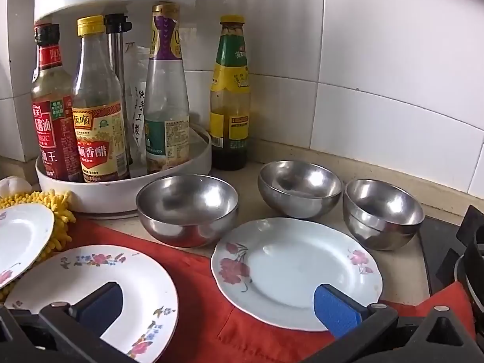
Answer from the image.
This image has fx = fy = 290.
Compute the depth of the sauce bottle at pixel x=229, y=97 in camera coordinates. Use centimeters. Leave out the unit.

44

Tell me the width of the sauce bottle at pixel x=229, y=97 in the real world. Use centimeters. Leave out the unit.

6

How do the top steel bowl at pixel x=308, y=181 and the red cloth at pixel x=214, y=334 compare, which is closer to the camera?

red cloth

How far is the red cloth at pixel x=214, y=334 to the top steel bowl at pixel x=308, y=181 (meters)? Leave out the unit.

0.26

